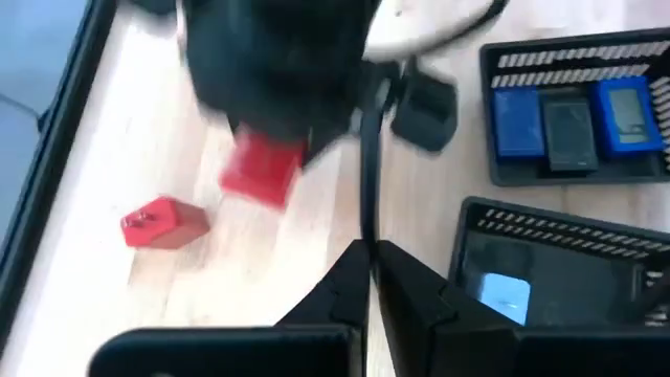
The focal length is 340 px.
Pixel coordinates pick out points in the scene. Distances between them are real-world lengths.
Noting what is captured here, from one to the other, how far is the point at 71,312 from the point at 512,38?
1.612ft

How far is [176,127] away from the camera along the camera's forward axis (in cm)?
35.0

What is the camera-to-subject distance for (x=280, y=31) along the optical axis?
0.123 metres

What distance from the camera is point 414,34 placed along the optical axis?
1.075ft

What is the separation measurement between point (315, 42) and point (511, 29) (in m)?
0.269

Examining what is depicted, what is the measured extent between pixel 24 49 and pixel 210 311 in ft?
6.791

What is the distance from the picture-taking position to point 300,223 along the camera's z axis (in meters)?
0.306

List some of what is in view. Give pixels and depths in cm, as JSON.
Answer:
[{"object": "light blue block", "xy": [504, 294], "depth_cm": 21.5}]

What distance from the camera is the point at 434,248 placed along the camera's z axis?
0.282m

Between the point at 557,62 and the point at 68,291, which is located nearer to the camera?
the point at 557,62

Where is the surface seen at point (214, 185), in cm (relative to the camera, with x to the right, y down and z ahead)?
(-12.0, -0.6, 32.8)

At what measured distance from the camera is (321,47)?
127mm

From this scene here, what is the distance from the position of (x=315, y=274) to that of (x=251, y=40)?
21.4 centimetres

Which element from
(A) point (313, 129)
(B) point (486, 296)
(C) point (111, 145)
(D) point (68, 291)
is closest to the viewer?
(A) point (313, 129)

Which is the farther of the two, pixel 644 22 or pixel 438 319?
pixel 644 22

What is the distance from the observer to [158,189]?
1.107 feet

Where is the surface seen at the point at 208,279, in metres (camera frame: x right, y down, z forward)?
(-0.118, 0.079, 0.308)

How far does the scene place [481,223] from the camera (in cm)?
26.3
